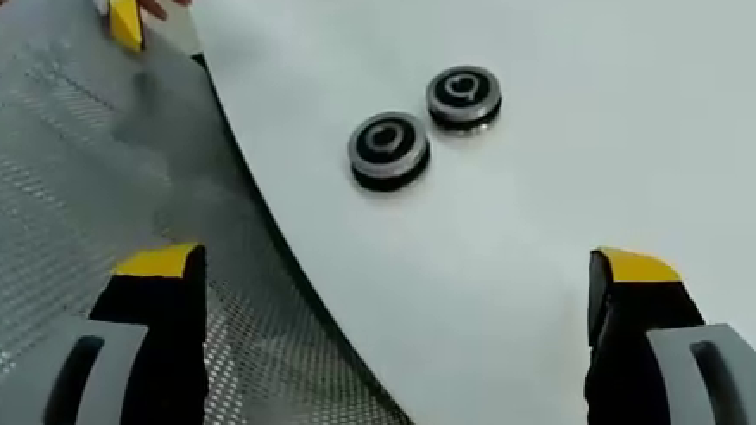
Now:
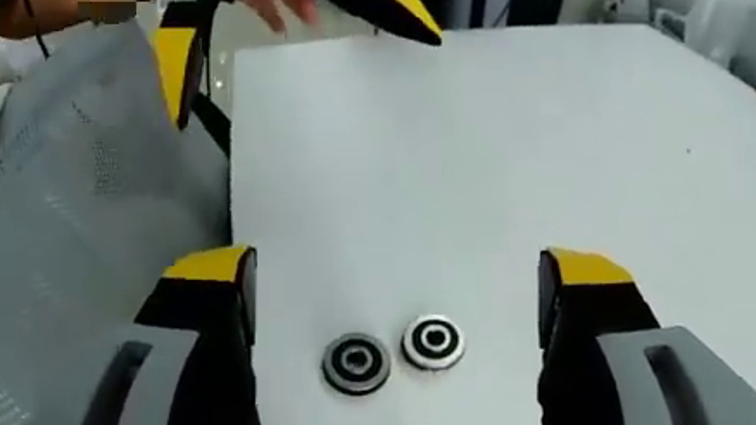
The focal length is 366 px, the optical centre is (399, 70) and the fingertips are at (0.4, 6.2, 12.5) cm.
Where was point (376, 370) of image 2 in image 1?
[409, 144]
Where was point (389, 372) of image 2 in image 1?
[423, 144]
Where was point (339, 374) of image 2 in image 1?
[368, 160]
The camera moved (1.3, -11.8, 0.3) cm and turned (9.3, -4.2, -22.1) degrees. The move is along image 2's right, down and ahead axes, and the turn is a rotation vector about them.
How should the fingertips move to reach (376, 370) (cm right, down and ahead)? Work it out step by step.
Match in image 1: (409, 144)
Lens distortion: too large to triangulate
Estimated depth ≈ 16.8 cm
Right of the camera ≈ -1.4 cm
Down from the camera ≈ 18.3 cm
Offset = (right, down, depth) - fingertips = (-1.4, 18.3, 16.8) - (0.4, 6.2, 12.5) = (-1.8, 12.1, 4.3) cm
Between the fingers? no
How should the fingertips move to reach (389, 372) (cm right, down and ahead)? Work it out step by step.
Match in image 1: (423, 144)
Lens distortion: too large to triangulate
Estimated depth ≈ 17.2 cm
Right of the camera ≈ -0.6 cm
Down from the camera ≈ 18.9 cm
Offset = (right, down, depth) - fingertips = (-0.6, 18.9, 17.2) - (0.4, 6.2, 12.5) = (-1.0, 12.7, 4.7) cm
Between the fingers? no
